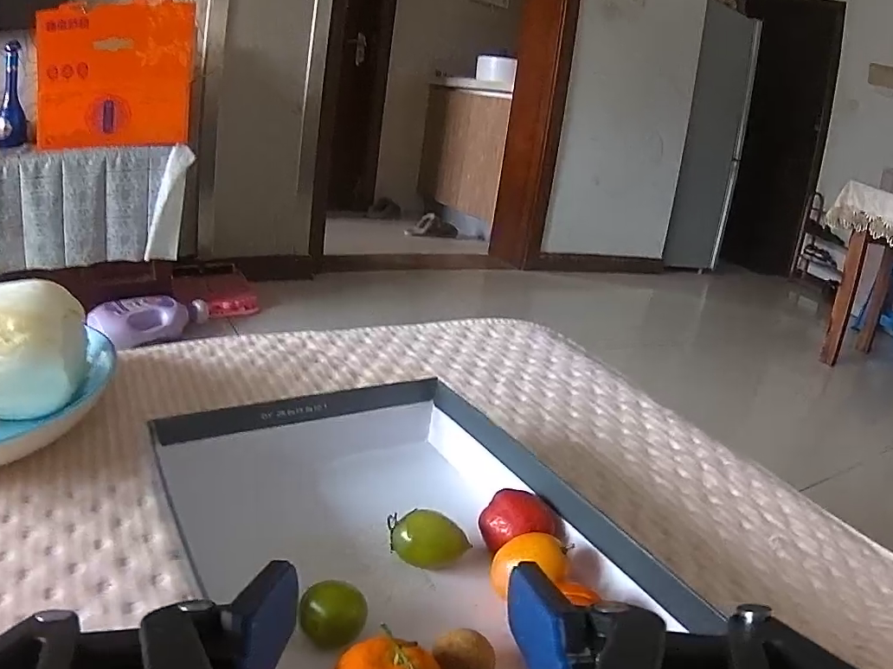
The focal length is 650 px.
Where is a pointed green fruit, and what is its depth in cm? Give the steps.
Location: (426, 537)
Endpoints: (390, 550), (460, 528)
Size in pixels = √((460 − 390)² + (550 − 528)²) = 73 px
True size ≈ 3.3 cm
Depth = focal length × true size ÷ size in pixels = 650 × 3.3 ÷ 73 = 29.4 cm
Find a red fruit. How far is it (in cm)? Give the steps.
Location: (517, 513)
Endpoints: (478, 525), (554, 510)
Size in pixels = √((554 − 478)² + (525 − 510)²) = 77 px
True size ≈ 3.7 cm
Depth = focal length × true size ÷ size in pixels = 650 × 3.7 ÷ 77 = 31.2 cm
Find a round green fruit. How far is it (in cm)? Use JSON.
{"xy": [333, 612], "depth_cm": 23.7}
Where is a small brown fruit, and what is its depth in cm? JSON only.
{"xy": [463, 658], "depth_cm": 22.7}
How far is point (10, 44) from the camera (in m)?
1.33
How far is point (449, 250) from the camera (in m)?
2.83
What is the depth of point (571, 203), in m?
2.60
